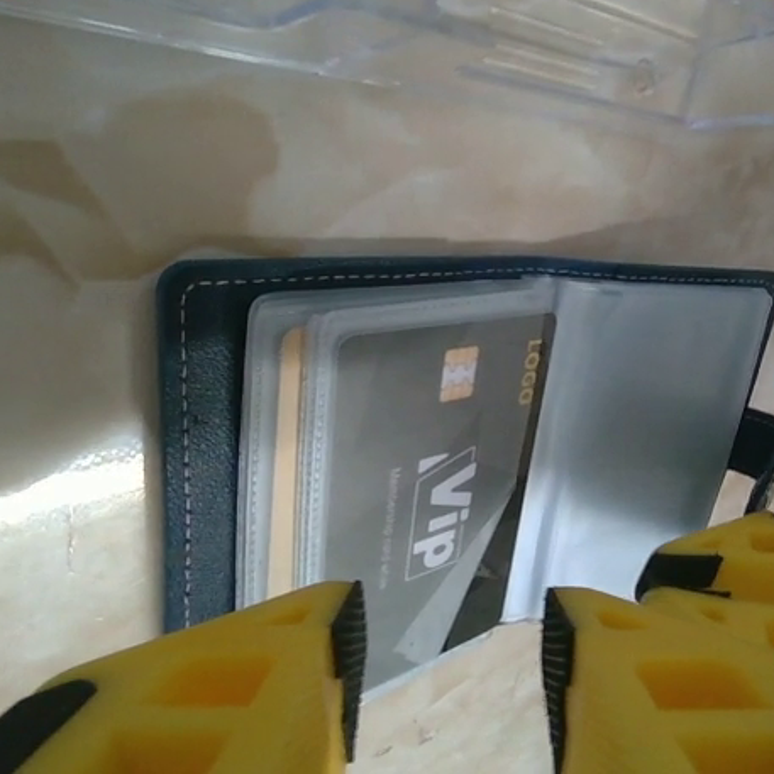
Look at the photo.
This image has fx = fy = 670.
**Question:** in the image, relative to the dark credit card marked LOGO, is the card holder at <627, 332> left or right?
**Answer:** right

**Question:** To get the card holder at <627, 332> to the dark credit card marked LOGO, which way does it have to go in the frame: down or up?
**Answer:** down

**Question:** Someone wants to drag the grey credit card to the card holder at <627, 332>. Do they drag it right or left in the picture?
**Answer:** right

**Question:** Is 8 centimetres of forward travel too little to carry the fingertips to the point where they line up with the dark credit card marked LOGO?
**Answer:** no

